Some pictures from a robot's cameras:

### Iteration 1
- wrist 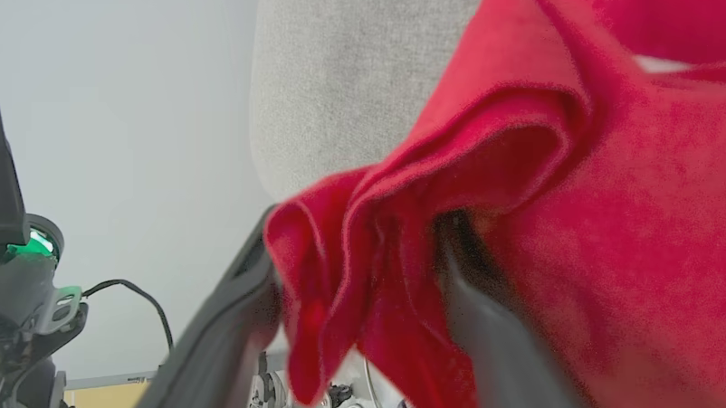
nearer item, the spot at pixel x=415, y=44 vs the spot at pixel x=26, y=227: the spot at pixel x=415, y=44
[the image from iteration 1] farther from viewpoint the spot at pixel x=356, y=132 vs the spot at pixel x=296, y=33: the spot at pixel x=296, y=33

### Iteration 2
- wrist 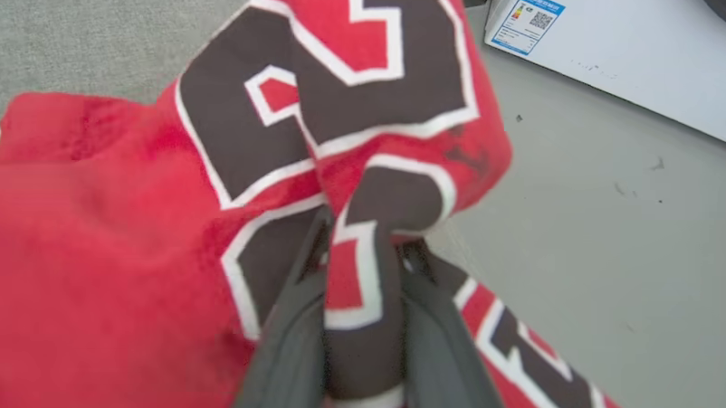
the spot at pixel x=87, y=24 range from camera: 207 millimetres
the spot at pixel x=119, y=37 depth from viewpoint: 208 millimetres
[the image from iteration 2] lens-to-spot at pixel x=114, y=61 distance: 200 millimetres
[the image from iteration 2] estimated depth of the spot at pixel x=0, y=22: 195 millimetres
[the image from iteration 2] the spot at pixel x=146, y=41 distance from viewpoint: 211 millimetres
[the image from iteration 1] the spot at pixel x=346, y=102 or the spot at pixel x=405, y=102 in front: the spot at pixel x=405, y=102
